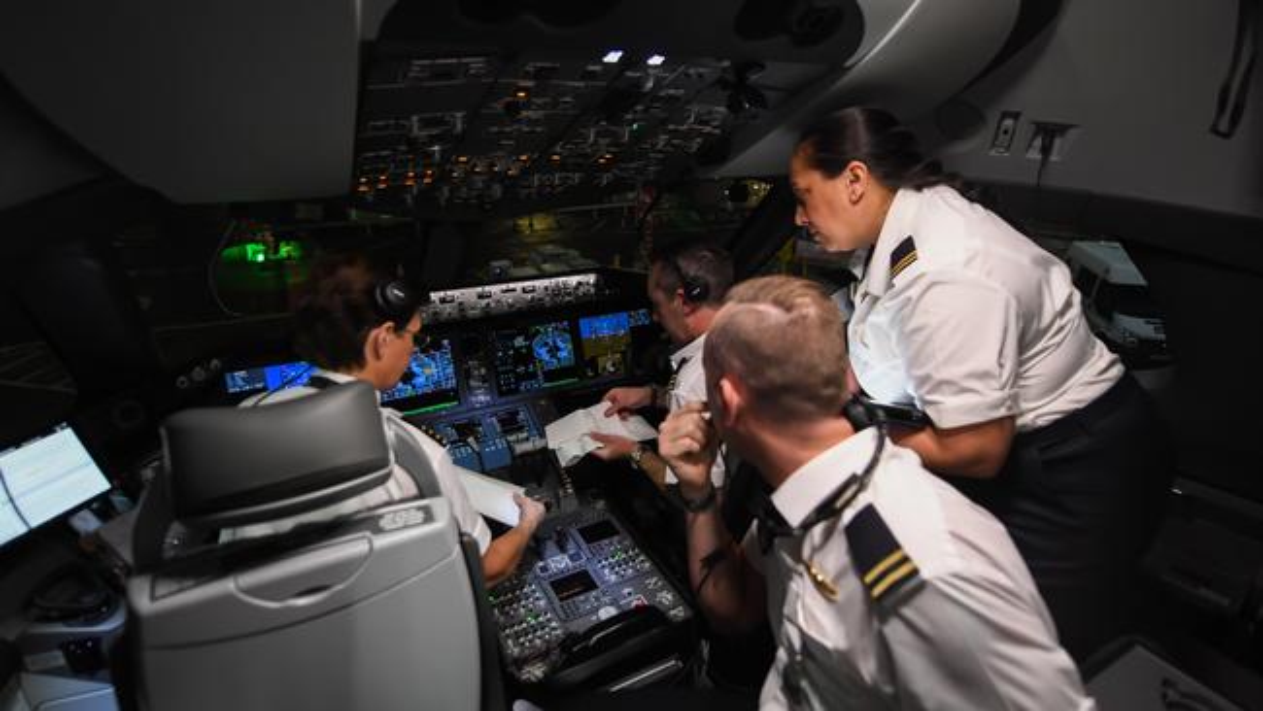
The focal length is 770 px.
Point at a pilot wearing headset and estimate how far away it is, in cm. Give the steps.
Pixel: (381, 356)
Opposite edges: (315, 267), (486, 581)
Span in the image = √((486 - 315)² + (581 - 267)²) = 358 px
Real span ≈ 63.5 cm
Depth = focal length × real span / span in the image = 770 × 63.5 / 358 = 136.6 cm
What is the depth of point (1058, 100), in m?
1.545
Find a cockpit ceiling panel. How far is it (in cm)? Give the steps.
Pixel: (548, 123)
Opposite edges: (358, 146), (824, 68)
Span in the image = √((824 - 358)² + (146 - 68)²) = 472 px
Real span ≈ 96.8 cm
Depth = focal length × real span / span in the image = 770 × 96.8 / 472 = 157.9 cm
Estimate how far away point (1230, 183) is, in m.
1.375
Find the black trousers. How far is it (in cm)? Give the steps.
Pixel: (1085, 509)
Opposite edges: (1071, 655), (1124, 375)
Span in the image = √((1124 - 1071)² + (655 - 375)²) = 285 px
Real span ≈ 55.5 cm
Depth = focal length × real span / span in the image = 770 × 55.5 / 285 = 149.9 cm
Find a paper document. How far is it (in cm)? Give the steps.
Pixel: (587, 422)
Opposite edges: (548, 440), (649, 424)
Span in the image = √((649 - 548)² + (440 - 424)²) = 102 px
Real span ≈ 26.8 cm
Depth = focal length × real span / span in the image = 770 × 26.8 / 102 = 202.3 cm
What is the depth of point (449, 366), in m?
2.038
